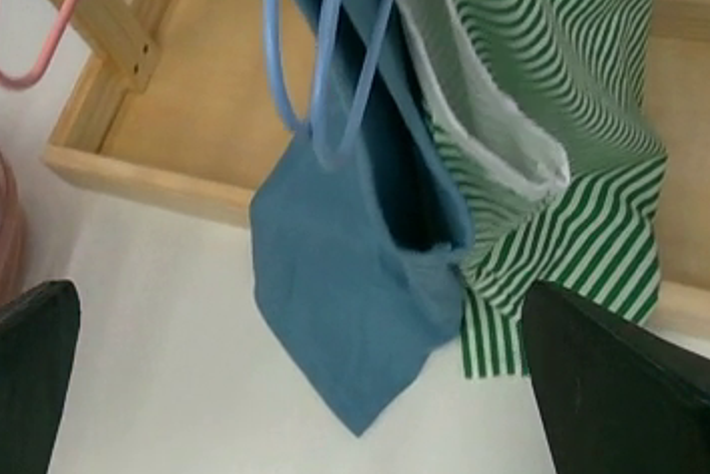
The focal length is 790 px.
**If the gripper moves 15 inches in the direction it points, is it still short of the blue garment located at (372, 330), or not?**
no

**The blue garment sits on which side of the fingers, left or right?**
right

